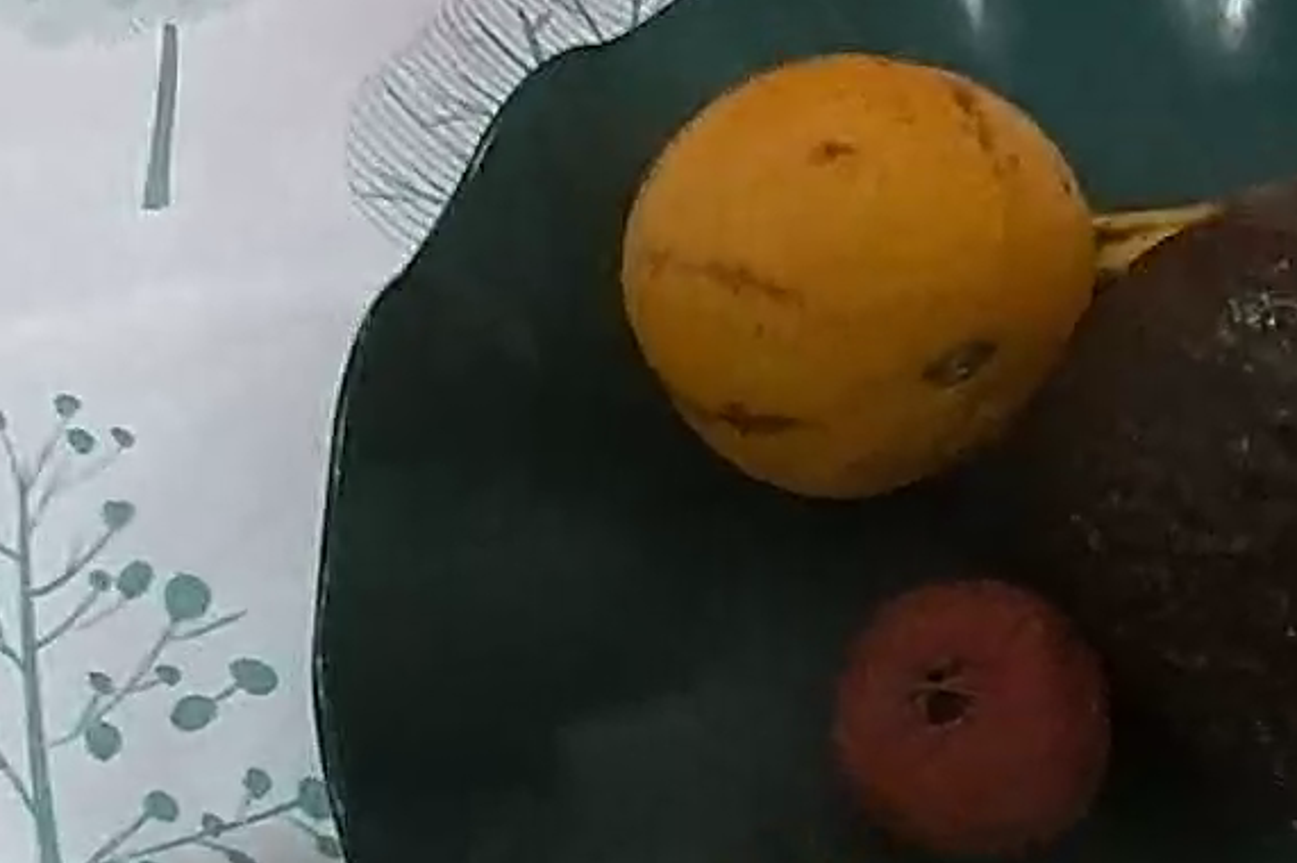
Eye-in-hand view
Were the small red fruit at (973,711) and the yellow fruit at (850,271) placed side by side, the wider one would be the yellow fruit.
Horizontally in the image, the dark rough avocado at (1286,530) is, relative to the yellow fruit at (850,271), to the right.
To reach the dark rough avocado at (1286,530), the small red fruit at (973,711) would have to move horizontally in the image, toward the right.
